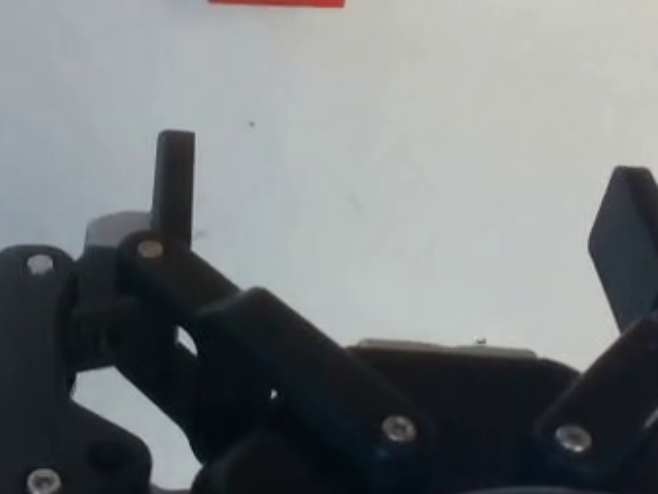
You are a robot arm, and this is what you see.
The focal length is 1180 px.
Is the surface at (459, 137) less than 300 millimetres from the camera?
no
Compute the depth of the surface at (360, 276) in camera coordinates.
582 millimetres
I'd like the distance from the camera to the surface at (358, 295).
591 millimetres
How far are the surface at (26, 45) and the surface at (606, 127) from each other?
251 millimetres
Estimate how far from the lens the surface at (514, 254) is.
578 millimetres
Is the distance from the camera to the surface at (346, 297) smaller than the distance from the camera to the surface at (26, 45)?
no
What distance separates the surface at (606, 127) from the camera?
534 millimetres
